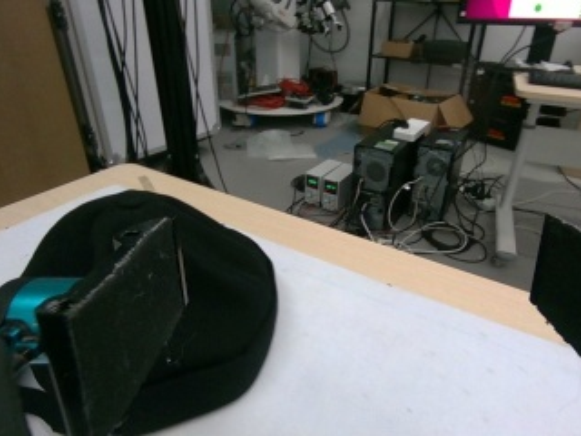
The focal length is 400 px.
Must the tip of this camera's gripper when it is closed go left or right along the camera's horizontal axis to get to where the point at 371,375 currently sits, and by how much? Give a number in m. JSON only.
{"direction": "right", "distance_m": 0.041}

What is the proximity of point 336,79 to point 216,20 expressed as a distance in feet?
3.233

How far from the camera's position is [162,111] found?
4.373 ft

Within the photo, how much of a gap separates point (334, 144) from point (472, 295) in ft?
7.282

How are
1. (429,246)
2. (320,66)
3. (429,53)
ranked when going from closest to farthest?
(429,246), (429,53), (320,66)

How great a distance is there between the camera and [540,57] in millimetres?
1427

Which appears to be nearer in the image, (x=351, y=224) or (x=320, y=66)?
(x=351, y=224)

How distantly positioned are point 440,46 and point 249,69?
1.369 metres

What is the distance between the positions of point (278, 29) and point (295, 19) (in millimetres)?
141

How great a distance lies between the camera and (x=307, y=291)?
353mm

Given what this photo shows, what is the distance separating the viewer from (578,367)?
277mm

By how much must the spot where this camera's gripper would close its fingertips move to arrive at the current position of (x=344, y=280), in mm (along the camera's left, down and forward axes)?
(-34, 50, 254)

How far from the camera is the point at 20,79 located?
151.5 cm

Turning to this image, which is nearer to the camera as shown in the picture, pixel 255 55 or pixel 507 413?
pixel 507 413

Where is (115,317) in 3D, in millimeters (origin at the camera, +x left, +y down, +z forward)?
(29, 17, 68)

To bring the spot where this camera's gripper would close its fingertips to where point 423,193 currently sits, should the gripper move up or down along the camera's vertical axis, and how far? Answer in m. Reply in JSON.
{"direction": "up", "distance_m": 0.113}

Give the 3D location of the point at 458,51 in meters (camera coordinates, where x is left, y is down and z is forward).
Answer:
(-1.152, -1.138, 2.619)

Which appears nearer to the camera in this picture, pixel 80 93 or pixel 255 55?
pixel 80 93

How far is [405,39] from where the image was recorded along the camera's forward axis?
9.619ft

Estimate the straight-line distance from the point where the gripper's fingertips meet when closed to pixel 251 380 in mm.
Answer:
191

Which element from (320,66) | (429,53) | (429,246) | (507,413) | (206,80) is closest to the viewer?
(507,413)

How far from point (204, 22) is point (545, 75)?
1.613 metres

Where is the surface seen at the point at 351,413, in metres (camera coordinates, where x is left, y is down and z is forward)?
(-0.040, 0.126, 0.251)

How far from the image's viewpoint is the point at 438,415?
249mm

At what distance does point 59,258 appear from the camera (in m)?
0.254

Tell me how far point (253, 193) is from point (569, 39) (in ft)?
6.500

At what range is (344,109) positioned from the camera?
3.134m
